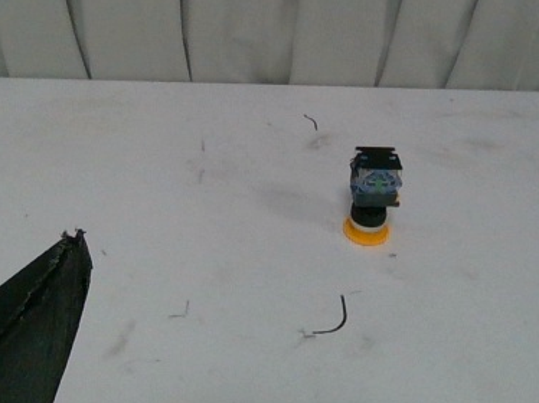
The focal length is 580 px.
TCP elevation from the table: 26 cm
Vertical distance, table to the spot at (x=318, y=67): 3 cm
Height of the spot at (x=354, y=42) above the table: 7 cm
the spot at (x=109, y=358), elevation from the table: 0 cm
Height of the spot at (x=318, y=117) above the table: 0 cm
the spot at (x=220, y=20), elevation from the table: 9 cm
